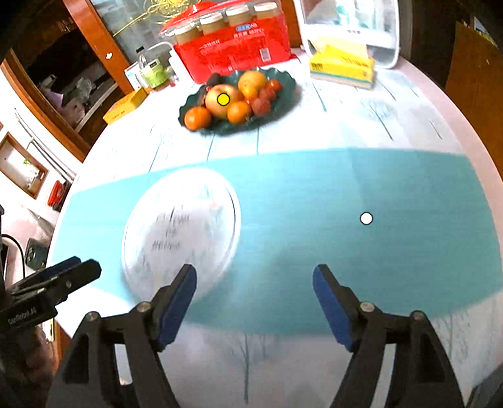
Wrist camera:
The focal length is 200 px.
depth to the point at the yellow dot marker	29 cm
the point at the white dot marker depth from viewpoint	19 cm
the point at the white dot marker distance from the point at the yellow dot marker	27 cm
